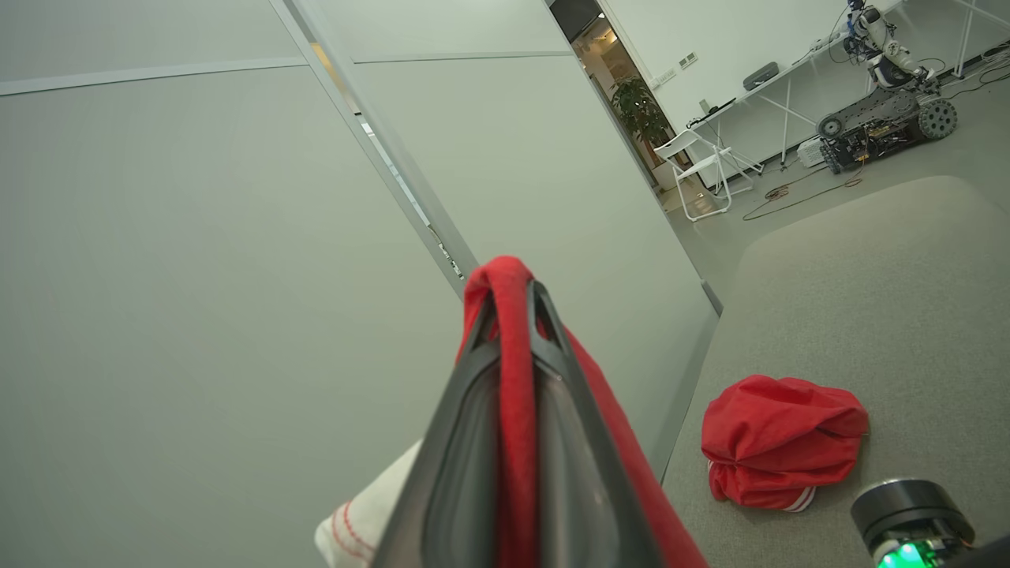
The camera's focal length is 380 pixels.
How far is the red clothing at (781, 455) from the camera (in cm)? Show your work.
Real size ≈ 14.4 cm
Endpoints: (775, 508), (791, 378)
Size in pixels = √((791 - 775)² + (508 - 378)²) = 131 px
Depth = focal length · real size / size in pixels = 380 · 14.4 / 131 = 41.8 cm
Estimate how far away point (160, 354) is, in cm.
41.7
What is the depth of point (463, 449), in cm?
6.2
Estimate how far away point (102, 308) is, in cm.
39.6
